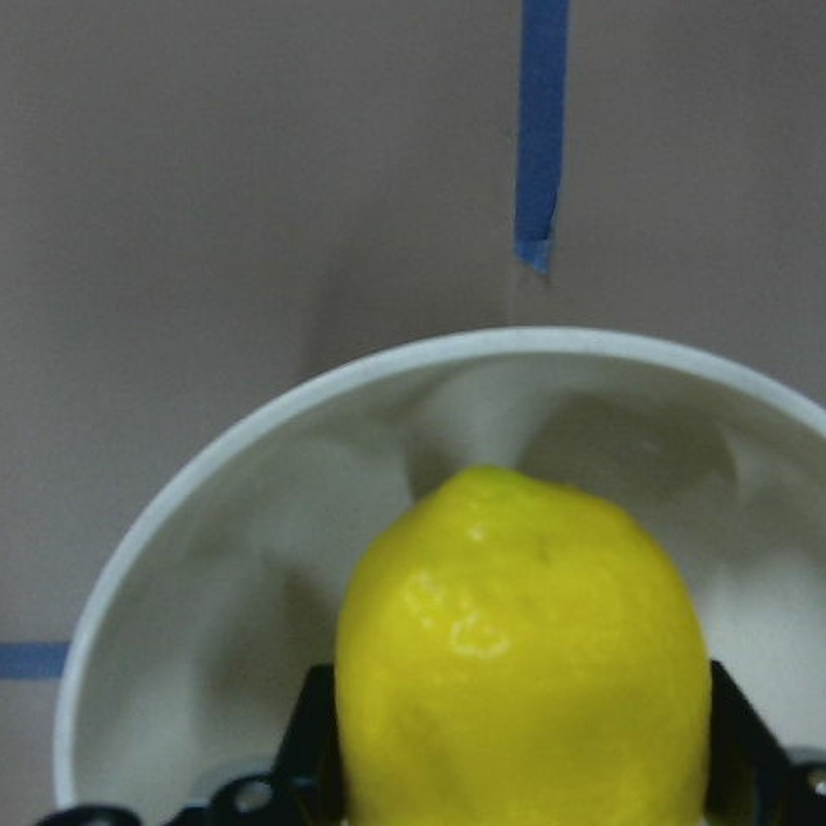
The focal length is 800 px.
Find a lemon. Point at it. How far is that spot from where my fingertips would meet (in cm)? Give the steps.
Where the fingertips would meet: pixel (513, 703), depth ~ 16.0 cm
Lemon: pixel (525, 669), depth ~ 13.3 cm
Ahead = object depth - fingertip depth = 13.3 - 16.0 = -2.7 cm
Right of the fingertips ~ 0.0 cm
Down from the fingertips ~ -1.5 cm
Distance = sqrt(ahead**2 + right**2 + down**2) = sqrt((-2.7)**2 + 0.0**2 + (-1.5)**2) = 3.1 cm
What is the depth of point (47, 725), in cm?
21.1
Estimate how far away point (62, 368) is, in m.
0.190
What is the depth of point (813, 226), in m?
0.180
